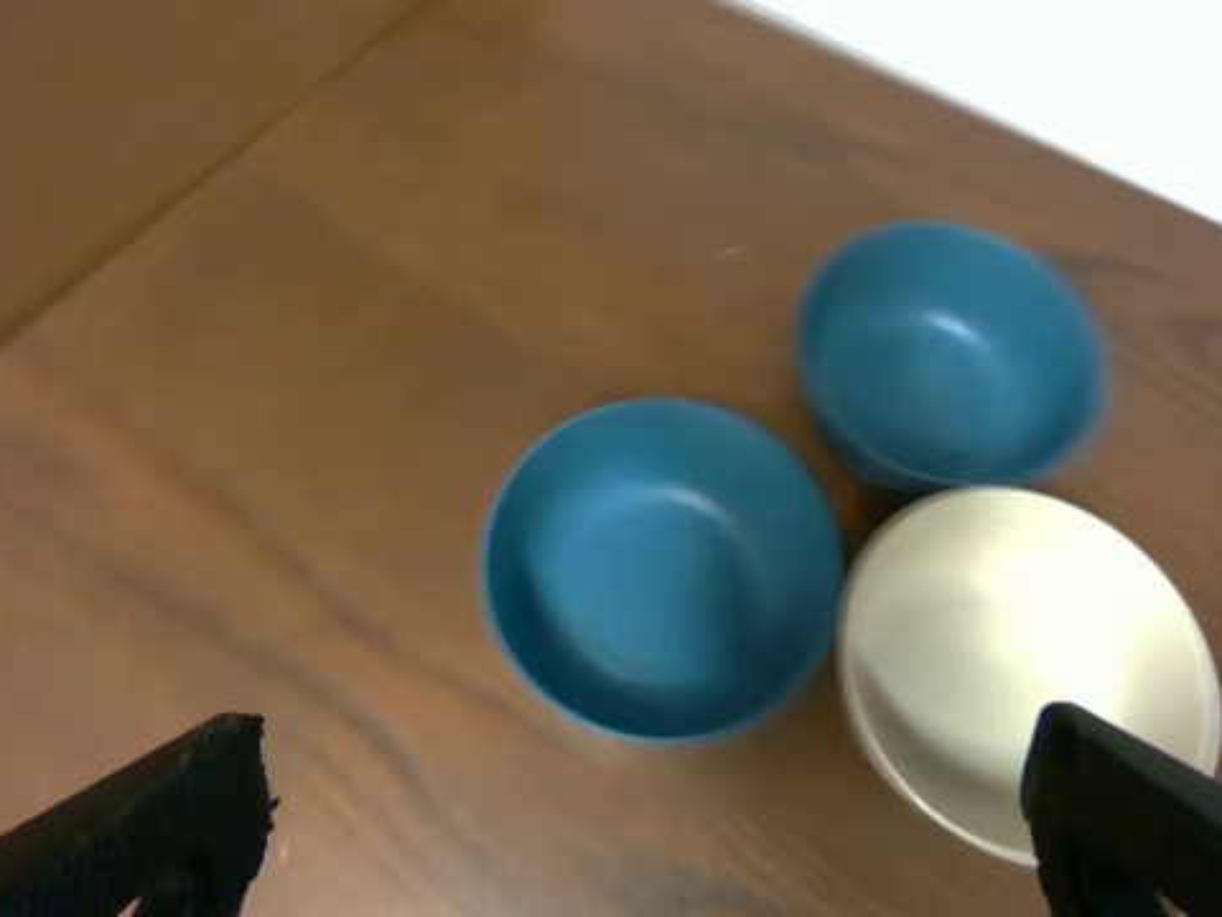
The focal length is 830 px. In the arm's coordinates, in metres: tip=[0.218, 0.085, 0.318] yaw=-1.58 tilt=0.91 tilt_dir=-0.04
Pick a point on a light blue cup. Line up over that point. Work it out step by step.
Light blue cup: pixel (660, 546)
Going straight down, the gripper lands at: (590, 834)
Error right in the image ≈ 0.034 m
Error up in the image ≈ 0.144 m
Image right, in the arm's axes = (cos(yaw), sin(yaw)) = (cos(-1.58), sin(-1.58)) = (-0.009, -1.000)
Image up, in the arm's axes = (-sin(yaw), cos(yaw)) = (1.000, -0.009)
Move = error right · image right + error up · image up = 0.034 · (-0.009, -1.000) + 0.144 · (1.000, -0.009) = (0.144, -0.035) m
Target = tip + move = (0.218, 0.085) + (0.144, -0.035) = (0.362, 0.050) m
Distance to move = √(0.144² + (-0.035)²) = 0.148 m
Already lined up (within 0.02 m)? 0.148 ≥ 0.02, so no
